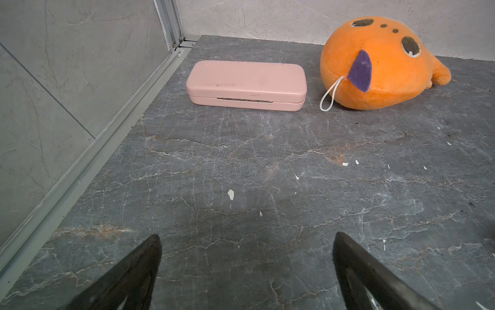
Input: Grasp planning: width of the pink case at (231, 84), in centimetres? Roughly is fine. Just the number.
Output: 7
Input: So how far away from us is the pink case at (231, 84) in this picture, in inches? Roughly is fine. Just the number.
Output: 9
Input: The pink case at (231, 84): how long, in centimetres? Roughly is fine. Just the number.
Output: 16
